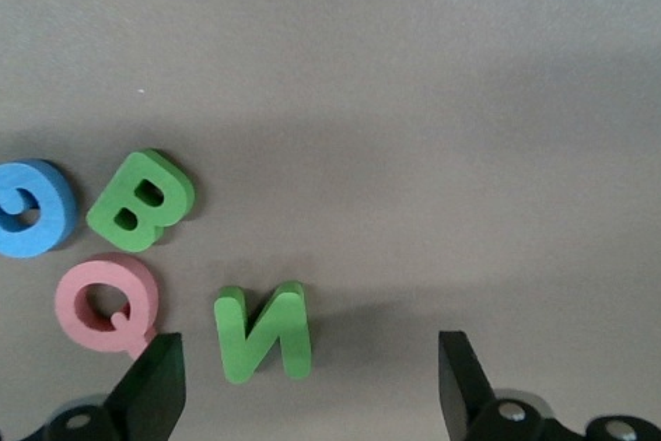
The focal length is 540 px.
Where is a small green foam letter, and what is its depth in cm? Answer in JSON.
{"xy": [282, 321], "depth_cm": 17.8}
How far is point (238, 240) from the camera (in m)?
0.182
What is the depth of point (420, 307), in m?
0.185
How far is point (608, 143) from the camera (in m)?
0.174
